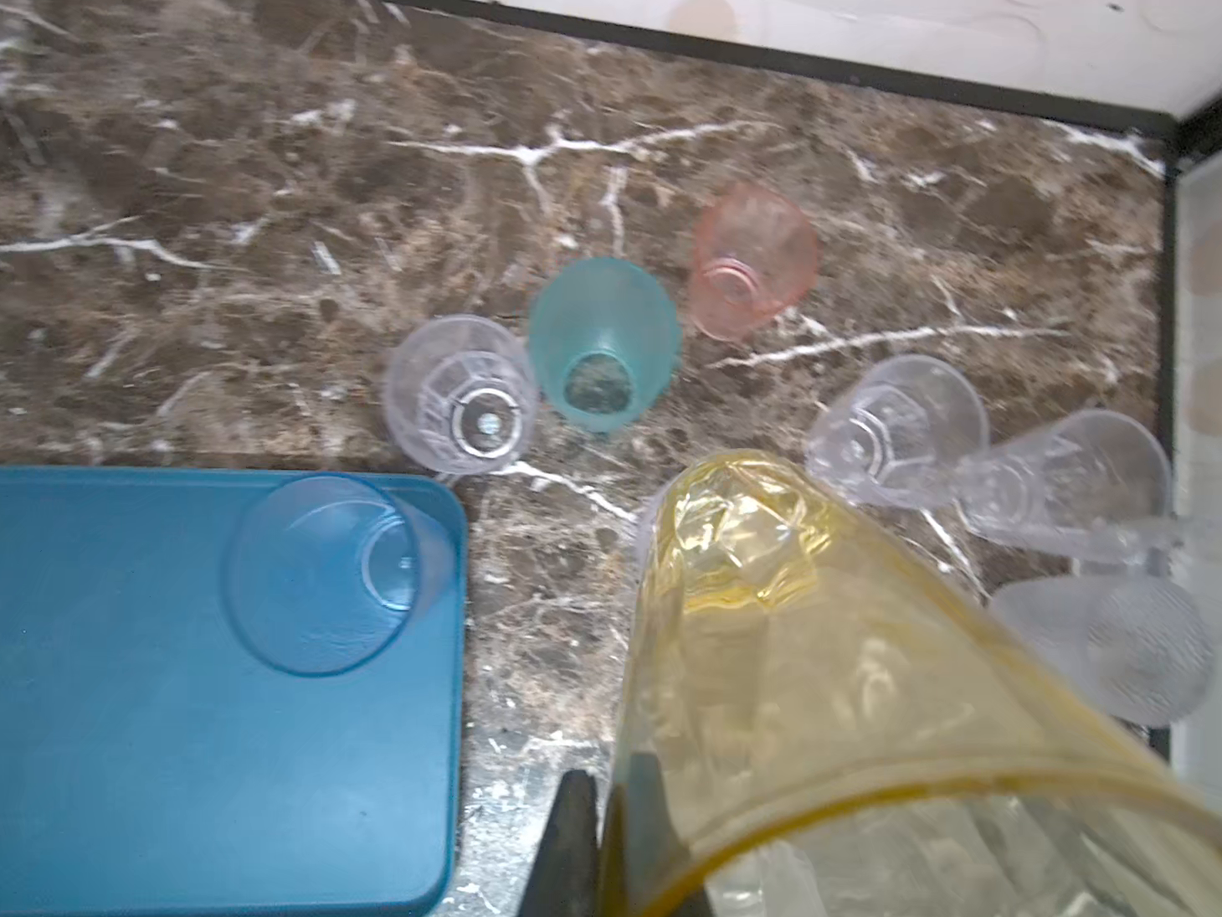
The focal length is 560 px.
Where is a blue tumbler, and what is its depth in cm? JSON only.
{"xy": [618, 298], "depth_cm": 29.9}
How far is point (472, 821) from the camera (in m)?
0.375
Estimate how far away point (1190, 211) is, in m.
0.490
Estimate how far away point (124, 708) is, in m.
0.362
